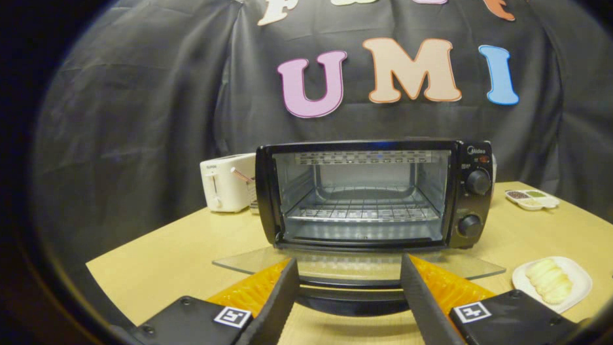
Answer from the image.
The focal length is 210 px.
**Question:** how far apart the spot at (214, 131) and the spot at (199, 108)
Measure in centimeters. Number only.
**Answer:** 15.6

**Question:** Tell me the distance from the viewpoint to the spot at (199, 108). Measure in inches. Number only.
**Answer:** 34.9

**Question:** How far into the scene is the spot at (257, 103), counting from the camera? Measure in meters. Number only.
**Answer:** 0.904

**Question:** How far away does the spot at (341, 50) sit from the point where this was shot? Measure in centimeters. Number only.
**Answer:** 72.5

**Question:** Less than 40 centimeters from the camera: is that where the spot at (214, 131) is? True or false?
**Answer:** False.

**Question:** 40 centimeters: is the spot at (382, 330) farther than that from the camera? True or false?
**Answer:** False.

